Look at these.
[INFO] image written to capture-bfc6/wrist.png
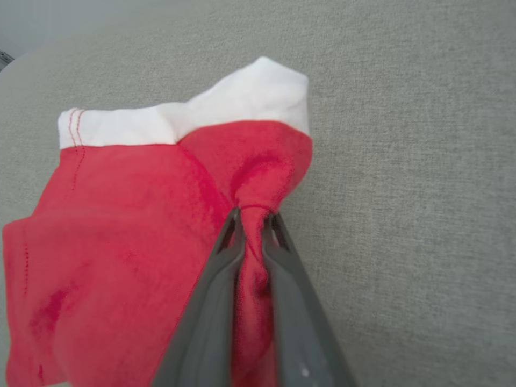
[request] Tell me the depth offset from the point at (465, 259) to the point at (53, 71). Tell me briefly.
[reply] Depth difference is 0.197m.
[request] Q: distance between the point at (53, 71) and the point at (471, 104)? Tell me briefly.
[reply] My estimate is 0.426m.
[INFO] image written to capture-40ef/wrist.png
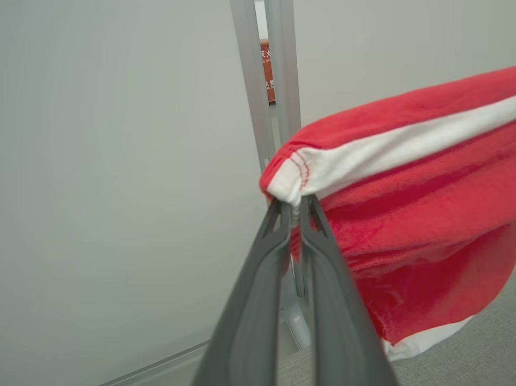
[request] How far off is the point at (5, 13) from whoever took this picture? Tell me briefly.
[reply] I'd say 0.282m.
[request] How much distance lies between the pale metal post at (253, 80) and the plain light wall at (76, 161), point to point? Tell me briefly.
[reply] My estimate is 0.269m.
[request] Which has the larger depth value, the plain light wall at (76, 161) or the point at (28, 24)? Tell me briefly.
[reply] The plain light wall at (76, 161) is deeper.
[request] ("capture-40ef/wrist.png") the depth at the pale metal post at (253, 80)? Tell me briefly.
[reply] Looks like 0.376m.
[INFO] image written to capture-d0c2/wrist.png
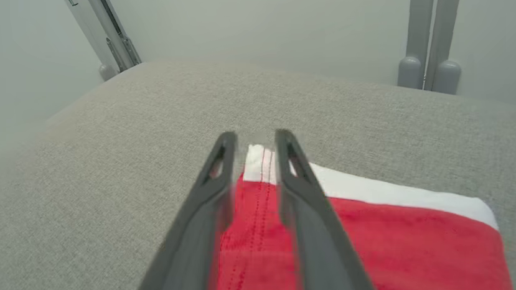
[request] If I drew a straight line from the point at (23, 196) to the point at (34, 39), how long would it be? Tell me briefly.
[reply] The distance is about 0.613m.
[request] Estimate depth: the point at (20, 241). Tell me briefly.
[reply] About 0.291m.
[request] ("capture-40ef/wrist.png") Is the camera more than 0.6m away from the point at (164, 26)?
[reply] No
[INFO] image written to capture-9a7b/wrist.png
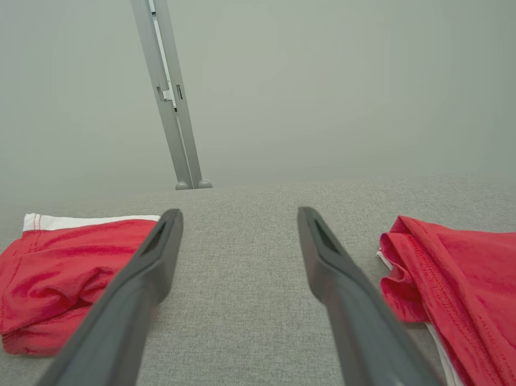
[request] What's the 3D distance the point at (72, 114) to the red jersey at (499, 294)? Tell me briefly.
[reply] I get 0.900m.
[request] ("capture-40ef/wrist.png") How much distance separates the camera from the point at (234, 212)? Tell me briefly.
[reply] That's 0.485m.
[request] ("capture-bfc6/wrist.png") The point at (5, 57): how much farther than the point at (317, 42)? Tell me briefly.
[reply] By about 0.658m.
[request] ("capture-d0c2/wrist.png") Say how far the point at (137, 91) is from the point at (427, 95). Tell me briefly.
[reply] About 0.394m apart.
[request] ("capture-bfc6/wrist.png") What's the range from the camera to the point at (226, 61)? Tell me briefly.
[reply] It's roughly 0.212m from the lens.
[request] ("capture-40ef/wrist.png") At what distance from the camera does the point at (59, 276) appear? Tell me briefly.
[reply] Looks like 0.468m.
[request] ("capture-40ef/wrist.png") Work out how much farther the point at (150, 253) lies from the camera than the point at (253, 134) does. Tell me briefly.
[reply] Approximately 0.068m.
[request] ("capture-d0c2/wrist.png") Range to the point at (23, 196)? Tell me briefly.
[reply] About 0.340m.
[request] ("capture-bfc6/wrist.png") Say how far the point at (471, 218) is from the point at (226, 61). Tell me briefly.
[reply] About 0.191m.
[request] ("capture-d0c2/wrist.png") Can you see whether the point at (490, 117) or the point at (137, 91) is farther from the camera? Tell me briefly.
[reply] The point at (137, 91) sits farther back.
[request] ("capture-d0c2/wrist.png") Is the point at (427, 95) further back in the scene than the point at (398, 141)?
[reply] Yes
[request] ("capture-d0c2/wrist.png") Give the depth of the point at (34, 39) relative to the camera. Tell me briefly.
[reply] 0.746m or so.
